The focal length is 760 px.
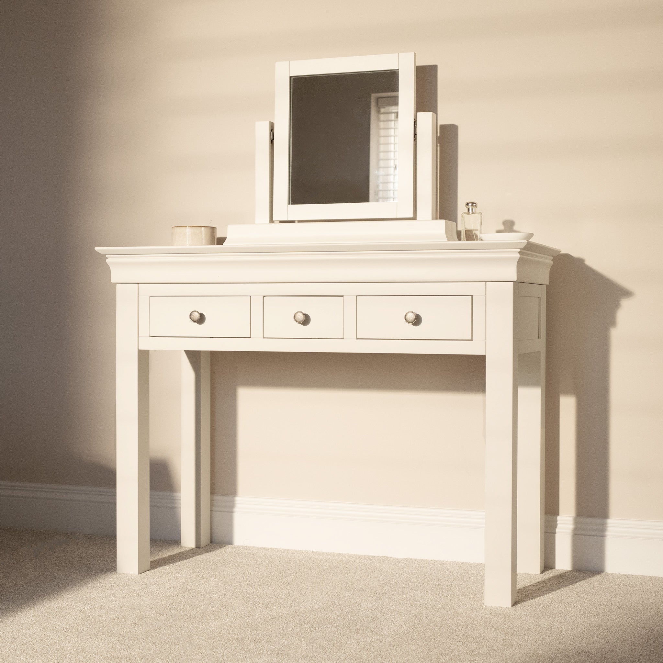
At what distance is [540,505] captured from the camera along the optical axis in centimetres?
214

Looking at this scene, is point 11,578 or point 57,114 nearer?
point 11,578

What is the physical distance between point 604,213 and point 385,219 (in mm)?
635

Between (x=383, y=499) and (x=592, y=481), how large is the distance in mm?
624

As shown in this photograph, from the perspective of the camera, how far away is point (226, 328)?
2.01m

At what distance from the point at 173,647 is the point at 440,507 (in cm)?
97

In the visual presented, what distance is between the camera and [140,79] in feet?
8.34

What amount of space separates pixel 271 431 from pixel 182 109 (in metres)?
1.10

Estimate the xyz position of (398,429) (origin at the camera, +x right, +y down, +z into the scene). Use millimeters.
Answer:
(208, 303, 2354)

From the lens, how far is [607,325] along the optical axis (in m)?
2.21

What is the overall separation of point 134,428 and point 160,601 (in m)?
0.47

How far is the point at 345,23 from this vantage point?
93.1 inches

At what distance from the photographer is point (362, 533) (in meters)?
2.35

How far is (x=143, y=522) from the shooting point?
214 centimetres

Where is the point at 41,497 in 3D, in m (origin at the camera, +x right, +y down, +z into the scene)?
(-1.00, 0.57, 2.64)

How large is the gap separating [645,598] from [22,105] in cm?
247

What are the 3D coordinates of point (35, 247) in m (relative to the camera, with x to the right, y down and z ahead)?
(-1.03, -0.29, 2.64)

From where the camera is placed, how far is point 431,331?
6.09 ft

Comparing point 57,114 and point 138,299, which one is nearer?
point 138,299

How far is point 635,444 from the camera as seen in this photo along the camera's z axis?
86.3 inches
